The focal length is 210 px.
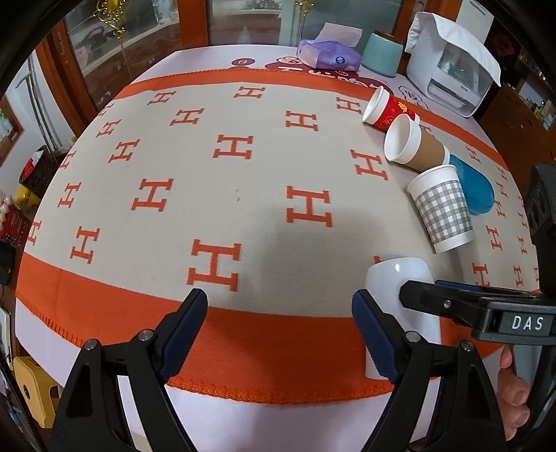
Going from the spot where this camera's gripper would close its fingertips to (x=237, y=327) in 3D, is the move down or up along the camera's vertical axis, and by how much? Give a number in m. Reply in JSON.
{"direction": "down", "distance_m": 0.039}

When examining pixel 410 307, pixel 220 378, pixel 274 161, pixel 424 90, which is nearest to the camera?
pixel 410 307

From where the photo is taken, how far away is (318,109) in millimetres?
291

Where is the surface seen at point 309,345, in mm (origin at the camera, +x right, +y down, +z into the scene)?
(26, 89, 157)

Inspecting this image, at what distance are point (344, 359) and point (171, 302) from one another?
15.4 cm

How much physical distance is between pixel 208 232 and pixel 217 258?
28 millimetres

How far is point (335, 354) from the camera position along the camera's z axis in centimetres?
15.4

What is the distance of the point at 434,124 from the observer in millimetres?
336

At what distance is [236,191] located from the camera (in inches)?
8.39

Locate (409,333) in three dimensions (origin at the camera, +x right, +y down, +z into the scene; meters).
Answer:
(0.054, 0.040, 0.068)

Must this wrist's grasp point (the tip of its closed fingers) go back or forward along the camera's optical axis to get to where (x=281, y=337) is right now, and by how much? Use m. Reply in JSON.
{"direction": "forward", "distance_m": 0.028}

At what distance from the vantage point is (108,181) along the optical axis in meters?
0.21

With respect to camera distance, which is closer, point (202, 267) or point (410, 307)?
point (410, 307)

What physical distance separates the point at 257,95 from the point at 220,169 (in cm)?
17.7

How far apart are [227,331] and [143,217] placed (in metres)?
0.14

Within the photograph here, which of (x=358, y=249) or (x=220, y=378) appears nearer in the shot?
(x=220, y=378)

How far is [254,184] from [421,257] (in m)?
0.20

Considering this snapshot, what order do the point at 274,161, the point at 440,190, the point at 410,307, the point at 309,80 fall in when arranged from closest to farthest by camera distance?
the point at 410,307
the point at 440,190
the point at 274,161
the point at 309,80

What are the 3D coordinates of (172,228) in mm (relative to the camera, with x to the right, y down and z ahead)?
(-101, -7, 191)

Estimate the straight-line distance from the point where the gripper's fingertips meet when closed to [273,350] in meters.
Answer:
0.06

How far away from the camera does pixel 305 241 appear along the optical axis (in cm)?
19.6

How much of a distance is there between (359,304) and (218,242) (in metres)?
0.13

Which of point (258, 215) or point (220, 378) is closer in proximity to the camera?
point (220, 378)

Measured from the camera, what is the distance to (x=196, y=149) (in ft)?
0.78

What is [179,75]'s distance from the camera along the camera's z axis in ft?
1.12

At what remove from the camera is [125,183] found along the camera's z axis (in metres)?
0.21

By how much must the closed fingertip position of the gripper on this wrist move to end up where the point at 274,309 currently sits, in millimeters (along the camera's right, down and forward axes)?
(-2, 25, 38)
